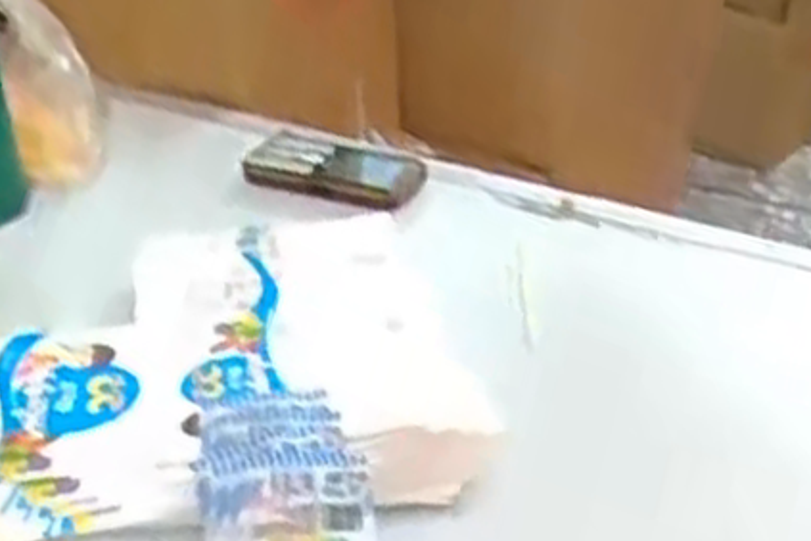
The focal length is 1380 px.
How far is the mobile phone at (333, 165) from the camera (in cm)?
98.4
